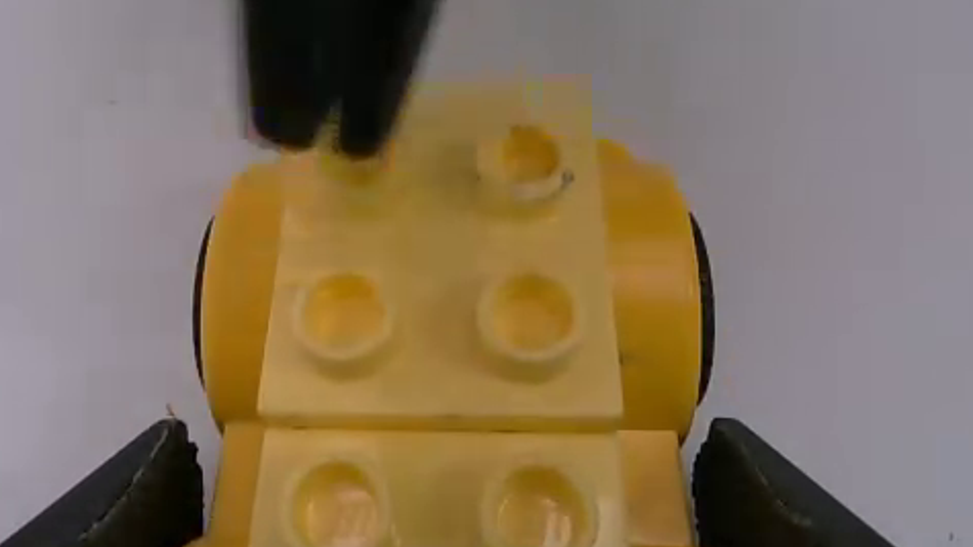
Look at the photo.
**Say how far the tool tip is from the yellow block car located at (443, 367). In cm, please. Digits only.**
3

